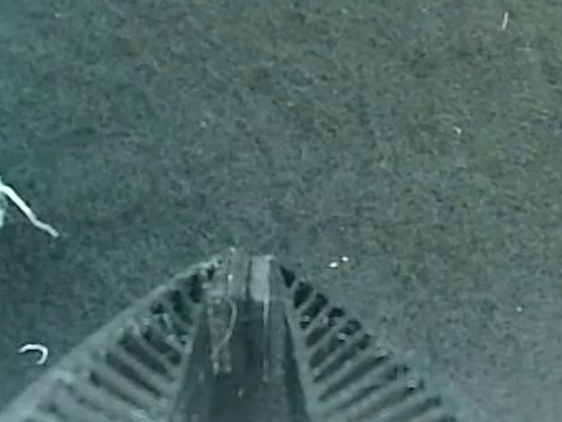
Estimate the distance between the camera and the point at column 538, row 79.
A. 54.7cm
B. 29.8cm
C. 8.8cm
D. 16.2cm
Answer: D.
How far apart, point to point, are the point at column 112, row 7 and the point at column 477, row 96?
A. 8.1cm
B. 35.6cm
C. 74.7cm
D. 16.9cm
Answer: A.
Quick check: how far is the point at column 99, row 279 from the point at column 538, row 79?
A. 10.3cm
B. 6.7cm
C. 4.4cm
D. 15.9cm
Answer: A.
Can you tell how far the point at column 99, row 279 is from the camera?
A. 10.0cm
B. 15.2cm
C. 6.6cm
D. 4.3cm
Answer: B.
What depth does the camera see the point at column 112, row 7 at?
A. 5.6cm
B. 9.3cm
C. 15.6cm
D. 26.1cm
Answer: C.
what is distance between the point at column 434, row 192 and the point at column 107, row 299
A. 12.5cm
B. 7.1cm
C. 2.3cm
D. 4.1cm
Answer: B.
